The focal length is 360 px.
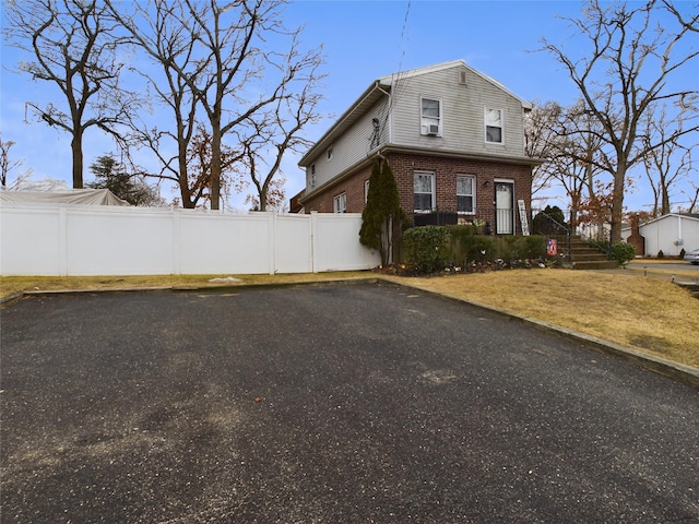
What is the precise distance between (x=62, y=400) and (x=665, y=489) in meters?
3.84

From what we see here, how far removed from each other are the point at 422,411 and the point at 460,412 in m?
0.28

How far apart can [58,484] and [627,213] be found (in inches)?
1428

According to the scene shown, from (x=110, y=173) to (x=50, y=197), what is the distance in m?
22.2

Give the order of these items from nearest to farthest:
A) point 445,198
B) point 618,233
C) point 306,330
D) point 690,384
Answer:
1. point 690,384
2. point 306,330
3. point 445,198
4. point 618,233

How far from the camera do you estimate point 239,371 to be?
127 inches

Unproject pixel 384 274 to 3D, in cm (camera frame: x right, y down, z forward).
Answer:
(109, 38, 1090)

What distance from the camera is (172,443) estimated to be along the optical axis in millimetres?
2129

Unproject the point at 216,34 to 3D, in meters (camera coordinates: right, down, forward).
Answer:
(-6.26, -10.74, 16.80)

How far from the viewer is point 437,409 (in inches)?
102

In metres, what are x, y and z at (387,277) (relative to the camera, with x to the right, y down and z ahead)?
(1.05, 0.44, 9.89)

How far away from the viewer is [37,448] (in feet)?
6.79

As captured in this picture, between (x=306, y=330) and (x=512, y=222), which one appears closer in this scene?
(x=306, y=330)

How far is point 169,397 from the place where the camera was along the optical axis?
2709 mm

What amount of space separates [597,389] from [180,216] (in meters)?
10.1

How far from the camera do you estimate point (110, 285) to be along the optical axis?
7867 millimetres

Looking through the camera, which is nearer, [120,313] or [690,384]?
[690,384]

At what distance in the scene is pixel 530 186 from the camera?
14.6 meters

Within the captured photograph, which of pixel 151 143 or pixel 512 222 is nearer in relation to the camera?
pixel 512 222

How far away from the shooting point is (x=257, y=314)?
5.39 m

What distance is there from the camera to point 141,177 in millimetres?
20812

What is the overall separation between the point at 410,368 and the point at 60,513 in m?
2.57

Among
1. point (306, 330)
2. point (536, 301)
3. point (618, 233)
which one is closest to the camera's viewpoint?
point (306, 330)
